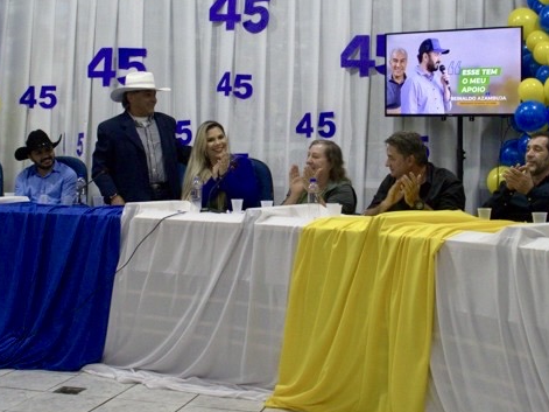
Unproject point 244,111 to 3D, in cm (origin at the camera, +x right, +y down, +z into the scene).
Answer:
(-20, -62, 597)

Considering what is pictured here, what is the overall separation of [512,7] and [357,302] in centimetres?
288

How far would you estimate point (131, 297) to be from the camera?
3.93 meters

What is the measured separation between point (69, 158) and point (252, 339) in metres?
2.41

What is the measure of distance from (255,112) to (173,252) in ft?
7.51

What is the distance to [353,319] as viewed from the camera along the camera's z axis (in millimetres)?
3277

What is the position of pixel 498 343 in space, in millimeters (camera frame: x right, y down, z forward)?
(691, 425, 2865)

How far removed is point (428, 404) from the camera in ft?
10.2

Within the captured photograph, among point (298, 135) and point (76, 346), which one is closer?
point (76, 346)

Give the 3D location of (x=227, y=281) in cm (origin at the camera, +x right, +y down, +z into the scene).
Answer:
(-19, 30, 370)

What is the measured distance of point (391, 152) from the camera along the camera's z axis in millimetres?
4164

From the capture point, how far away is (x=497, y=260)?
2.86 m

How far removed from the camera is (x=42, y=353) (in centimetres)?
402

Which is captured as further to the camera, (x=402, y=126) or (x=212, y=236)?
(x=402, y=126)

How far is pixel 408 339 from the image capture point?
3077 mm

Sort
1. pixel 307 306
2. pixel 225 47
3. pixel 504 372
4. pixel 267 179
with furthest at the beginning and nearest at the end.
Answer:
pixel 225 47
pixel 267 179
pixel 307 306
pixel 504 372

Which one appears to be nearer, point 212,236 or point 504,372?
point 504,372

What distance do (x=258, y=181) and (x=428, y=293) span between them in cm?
217

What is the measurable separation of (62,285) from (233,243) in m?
0.86

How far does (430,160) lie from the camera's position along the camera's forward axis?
558 cm

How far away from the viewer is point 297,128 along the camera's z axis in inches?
230

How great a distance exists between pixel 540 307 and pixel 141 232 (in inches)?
70.4

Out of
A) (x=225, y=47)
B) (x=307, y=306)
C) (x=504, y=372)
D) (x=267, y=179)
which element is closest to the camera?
(x=504, y=372)
